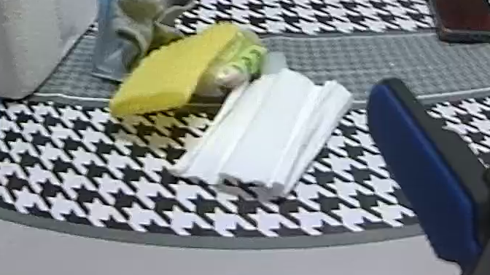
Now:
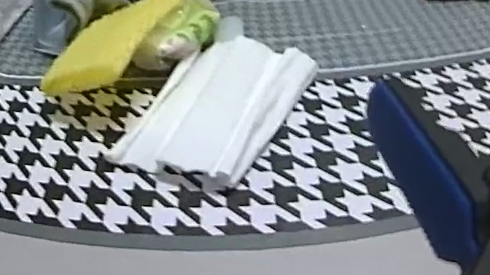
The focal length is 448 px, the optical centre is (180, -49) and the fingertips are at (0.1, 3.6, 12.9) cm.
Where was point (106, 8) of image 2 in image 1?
[163, 39]
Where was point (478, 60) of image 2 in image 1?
out of view
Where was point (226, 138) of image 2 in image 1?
[277, 156]
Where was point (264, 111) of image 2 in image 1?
[309, 135]
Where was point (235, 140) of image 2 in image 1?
[284, 159]
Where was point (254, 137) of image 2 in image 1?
[301, 157]
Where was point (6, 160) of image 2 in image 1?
[75, 172]
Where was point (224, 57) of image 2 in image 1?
[272, 88]
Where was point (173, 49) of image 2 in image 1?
[228, 78]
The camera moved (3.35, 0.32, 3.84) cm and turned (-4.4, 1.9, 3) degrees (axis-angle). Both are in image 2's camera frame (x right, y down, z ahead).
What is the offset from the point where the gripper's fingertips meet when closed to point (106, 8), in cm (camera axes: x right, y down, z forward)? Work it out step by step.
In image 1: (163, 39)
Lens distortion: small
With the camera's turn undone = (163, 39) rotated by (4.4, -1.9, -3) degrees = (152, 5)
Shift in x = 152 - 106 = 46 px
Pixels from centre = 152 - 180 = -28 px
Depth = (focal length * move right - pixels from centre * move ahead) / shift = (448 * 3.35 - (-28) * 3.84) / 46 = (1500.8 - (-107.52)) / 46 = 1608.32 / 46 = 35.0 cm
Right of the camera = (x - centre x) * depth / focal length = (106 - 180) * 35.0 / 448 = -5.8 cm
Down from the camera = (y - centre y) * depth / focal length = (8 - (-49)) * 35.0 / 448 = 4.5 cm
Offset = (right, down, depth) - fingertips = (-5.8, 4.5, 35.0) - (0.1, 3.6, 12.9) = (-5.9, 0.9, 22.1) cm
Between the fingers? no
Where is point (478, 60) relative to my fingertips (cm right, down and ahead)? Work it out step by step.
In image 1: out of view, so can't triangulate
Depth by eye: about 27.1 cm
Right of the camera: about 22.1 cm
Down from the camera: about 8.1 cm
Offset = (right, down, depth) - fingertips = (22.1, 8.1, 27.1) - (0.1, 3.6, 12.9) = (22.0, 4.5, 14.2) cm
Between the fingers? no
